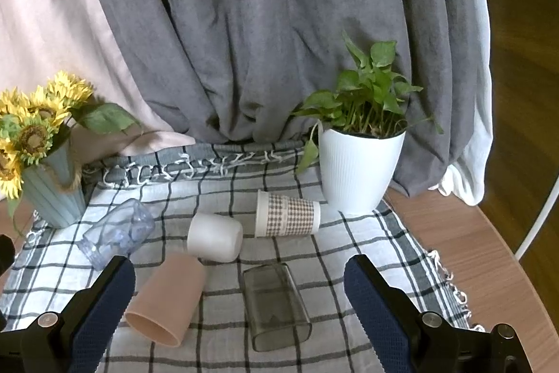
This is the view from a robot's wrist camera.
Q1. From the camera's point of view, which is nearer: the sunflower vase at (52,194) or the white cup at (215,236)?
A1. The white cup is nearer the lens.

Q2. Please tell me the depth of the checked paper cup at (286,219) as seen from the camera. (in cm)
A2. Somewhere near 41.6cm.

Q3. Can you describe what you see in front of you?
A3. I see several cups lying on a black and white checked cloth, with a potted green plant, a container of sunflowers and curtains behind them.

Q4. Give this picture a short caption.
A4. Cups lying on a checked cloth

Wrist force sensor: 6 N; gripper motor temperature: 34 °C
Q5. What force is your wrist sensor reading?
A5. 6 N

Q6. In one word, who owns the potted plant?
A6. I can't tell from a photo who owns it.

